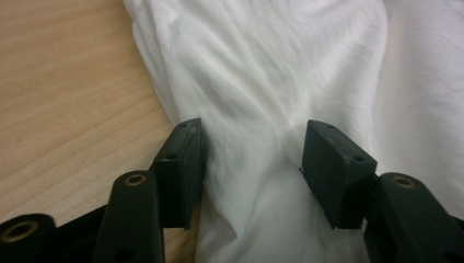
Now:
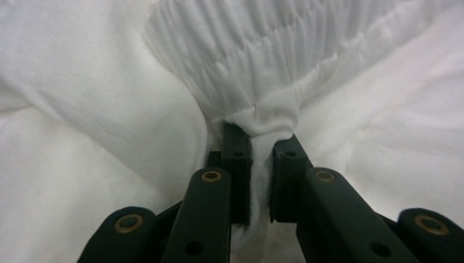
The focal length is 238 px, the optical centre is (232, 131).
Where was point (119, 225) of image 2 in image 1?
on the gripper
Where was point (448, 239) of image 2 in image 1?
on the gripper
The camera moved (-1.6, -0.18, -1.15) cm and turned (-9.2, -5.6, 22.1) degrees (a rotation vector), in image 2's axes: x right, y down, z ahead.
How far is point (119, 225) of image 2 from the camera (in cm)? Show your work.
Same point in image 1: it moves with the camera, so can't triangulate
Estimated depth ≈ 5.8 cm
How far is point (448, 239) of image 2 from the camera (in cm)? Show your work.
Same point in image 1: it moves with the camera, so can't triangulate
Estimated depth ≈ 5.1 cm
